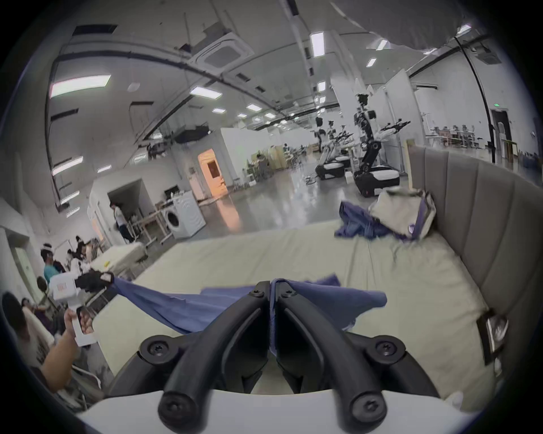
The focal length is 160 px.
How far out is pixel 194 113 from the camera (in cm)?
597.6

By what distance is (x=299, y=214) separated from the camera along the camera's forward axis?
7.856ft

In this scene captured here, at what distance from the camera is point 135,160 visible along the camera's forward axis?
531.2 cm

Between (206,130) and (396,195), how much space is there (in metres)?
7.943

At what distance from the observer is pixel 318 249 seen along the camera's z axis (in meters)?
0.699

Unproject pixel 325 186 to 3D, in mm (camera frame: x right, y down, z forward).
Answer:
(1177, -683, 3367)

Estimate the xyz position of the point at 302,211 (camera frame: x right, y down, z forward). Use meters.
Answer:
(0.484, -0.083, 2.457)

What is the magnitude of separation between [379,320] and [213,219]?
3.741m

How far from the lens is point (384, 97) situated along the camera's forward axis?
6.494 feet

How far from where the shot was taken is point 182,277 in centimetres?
81.7

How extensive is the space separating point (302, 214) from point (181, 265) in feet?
5.940

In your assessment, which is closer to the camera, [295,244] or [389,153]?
[295,244]

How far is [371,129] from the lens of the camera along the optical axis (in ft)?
5.636

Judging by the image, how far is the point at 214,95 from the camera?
3.865 metres

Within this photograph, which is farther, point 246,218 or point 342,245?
point 246,218

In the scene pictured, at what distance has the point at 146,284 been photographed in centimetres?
83.5

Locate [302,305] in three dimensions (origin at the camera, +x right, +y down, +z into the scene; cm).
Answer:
(1.7, 4.9, 7.9)

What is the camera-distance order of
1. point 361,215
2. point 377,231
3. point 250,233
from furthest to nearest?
point 250,233 > point 361,215 > point 377,231

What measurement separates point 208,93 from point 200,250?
4.724 m

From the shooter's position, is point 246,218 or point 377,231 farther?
point 246,218

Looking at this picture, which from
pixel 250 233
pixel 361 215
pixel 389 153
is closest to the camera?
pixel 361 215

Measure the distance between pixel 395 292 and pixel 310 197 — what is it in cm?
277.1

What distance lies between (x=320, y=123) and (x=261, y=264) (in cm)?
386.2
